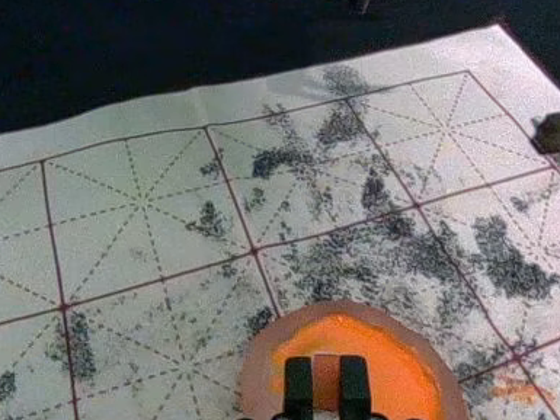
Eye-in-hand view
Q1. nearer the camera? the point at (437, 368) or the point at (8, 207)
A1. the point at (437, 368)

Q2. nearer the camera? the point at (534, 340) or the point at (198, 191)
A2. the point at (534, 340)

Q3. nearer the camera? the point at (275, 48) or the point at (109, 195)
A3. the point at (109, 195)

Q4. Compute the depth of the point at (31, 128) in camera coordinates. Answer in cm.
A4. 35.8 centimeters

